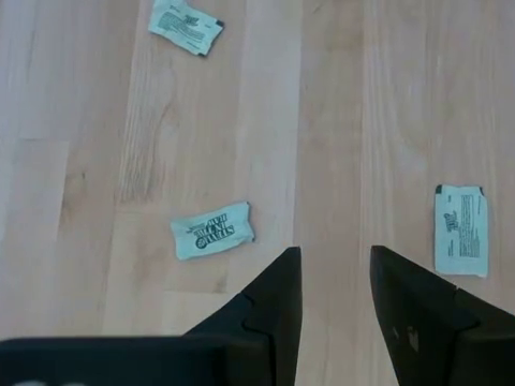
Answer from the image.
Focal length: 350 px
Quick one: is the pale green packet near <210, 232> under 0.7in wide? nope
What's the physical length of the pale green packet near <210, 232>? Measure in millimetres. Roughly 56mm at its longest.
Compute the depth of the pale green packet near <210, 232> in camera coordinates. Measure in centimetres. Approximately 24.7cm.
